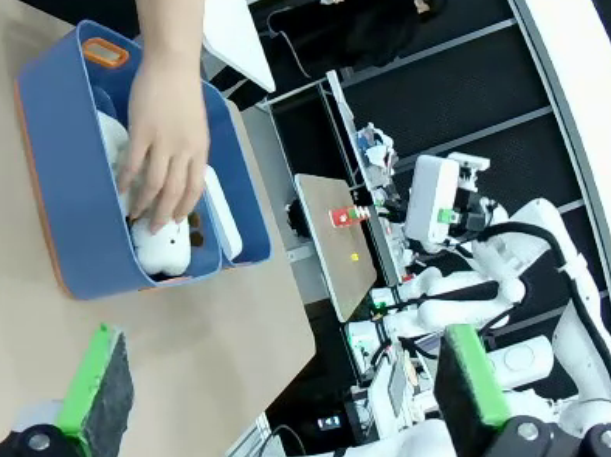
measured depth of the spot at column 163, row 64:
19.7 inches
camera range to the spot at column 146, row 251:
23.9 inches
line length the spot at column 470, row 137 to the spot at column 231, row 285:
170.0 inches
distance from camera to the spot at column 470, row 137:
189.3 inches
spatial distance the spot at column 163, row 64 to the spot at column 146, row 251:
8.4 inches
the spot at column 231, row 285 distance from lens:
35.1 inches
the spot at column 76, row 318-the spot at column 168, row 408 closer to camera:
The spot at column 76, row 318
